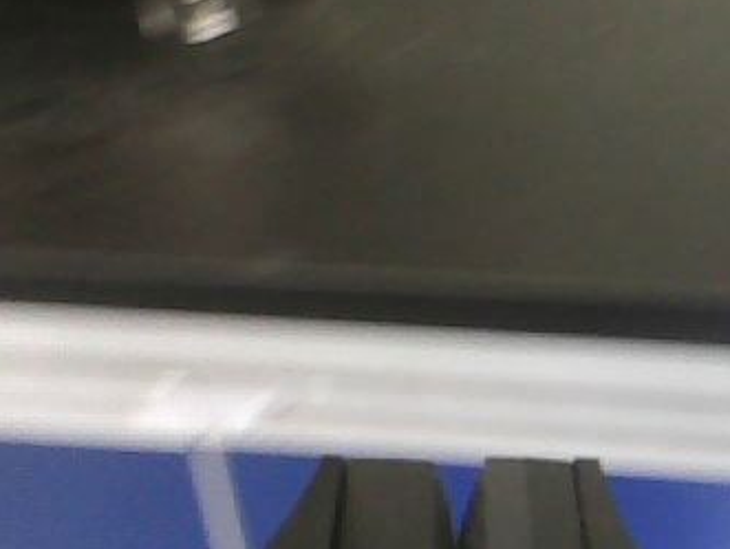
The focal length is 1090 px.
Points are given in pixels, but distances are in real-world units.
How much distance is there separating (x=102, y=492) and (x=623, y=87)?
0.294m

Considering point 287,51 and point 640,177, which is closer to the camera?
point 640,177

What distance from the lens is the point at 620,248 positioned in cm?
37.5

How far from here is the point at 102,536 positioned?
1.747 feet

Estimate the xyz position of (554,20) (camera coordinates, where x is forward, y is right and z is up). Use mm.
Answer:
(494, 87, 117)

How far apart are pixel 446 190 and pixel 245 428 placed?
0.133 metres

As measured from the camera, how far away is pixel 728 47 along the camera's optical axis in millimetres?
461

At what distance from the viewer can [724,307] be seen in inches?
13.89

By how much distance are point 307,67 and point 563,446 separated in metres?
0.202

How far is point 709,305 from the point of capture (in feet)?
1.161

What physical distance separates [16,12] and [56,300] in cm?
19.5

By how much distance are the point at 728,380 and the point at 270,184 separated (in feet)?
0.618

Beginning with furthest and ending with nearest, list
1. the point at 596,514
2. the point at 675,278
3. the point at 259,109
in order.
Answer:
1. the point at 259,109
2. the point at 675,278
3. the point at 596,514

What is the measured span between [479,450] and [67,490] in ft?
0.662

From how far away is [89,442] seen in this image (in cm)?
48.6

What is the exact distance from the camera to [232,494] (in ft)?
1.614

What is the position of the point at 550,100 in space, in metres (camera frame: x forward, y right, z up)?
(0.446, 0.077, 0.073)

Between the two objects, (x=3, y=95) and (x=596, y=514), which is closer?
(x=596, y=514)

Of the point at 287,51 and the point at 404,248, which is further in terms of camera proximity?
the point at 287,51

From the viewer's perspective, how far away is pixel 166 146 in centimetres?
45.6

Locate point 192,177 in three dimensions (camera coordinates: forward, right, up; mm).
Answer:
(438, -68, 39)

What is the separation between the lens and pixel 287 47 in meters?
0.502

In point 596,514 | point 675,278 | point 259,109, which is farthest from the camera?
point 259,109
